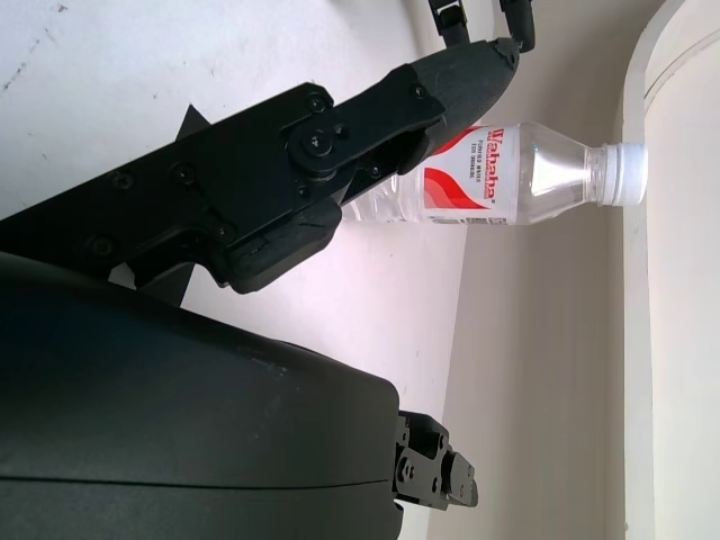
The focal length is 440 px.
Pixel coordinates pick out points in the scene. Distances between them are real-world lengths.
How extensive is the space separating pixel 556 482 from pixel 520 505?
6.4cm

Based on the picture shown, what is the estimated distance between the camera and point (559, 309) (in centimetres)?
70.5

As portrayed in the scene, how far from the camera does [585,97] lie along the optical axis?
0.793m

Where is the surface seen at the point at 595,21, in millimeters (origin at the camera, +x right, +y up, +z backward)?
(430, 473, -832)

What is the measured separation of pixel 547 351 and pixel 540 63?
21.04 inches

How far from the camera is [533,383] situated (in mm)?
684

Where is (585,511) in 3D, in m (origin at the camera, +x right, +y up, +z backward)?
(0.312, -0.347, -0.633)

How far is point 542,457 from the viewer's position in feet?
2.153

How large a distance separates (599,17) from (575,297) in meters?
0.550

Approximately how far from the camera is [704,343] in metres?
0.658

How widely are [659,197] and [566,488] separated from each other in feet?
1.611

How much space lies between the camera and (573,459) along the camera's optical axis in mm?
651

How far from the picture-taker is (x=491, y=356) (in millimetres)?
695

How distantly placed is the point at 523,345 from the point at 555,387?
7.7 centimetres

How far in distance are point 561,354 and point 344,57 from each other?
0.585 m

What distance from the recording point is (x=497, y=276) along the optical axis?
28.30 inches

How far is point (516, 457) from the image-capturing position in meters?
0.661

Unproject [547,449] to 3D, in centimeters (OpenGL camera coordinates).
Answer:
(26.6, -26.7, -65.8)
